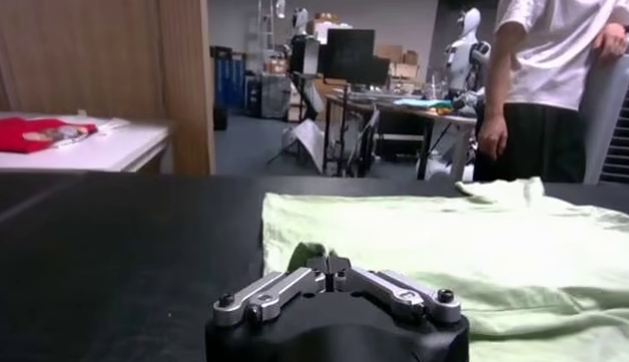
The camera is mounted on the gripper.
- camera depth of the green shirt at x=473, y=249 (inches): 15.0
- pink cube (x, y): not in frame
